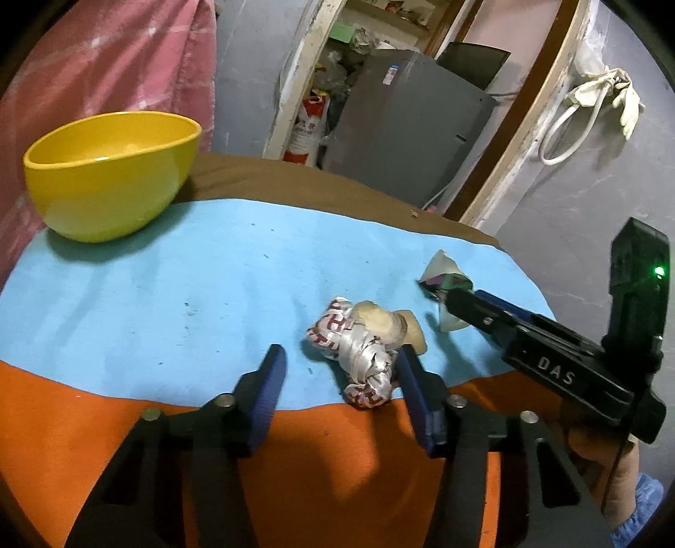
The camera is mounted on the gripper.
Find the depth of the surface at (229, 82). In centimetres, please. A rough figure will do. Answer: 40cm
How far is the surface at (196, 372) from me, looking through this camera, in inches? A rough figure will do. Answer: 4in
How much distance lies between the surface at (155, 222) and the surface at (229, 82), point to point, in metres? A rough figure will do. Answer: 0.49m
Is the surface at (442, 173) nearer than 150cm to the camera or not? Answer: yep
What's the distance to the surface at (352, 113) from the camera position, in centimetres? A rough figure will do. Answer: 108cm
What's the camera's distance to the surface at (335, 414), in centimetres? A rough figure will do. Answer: 11cm
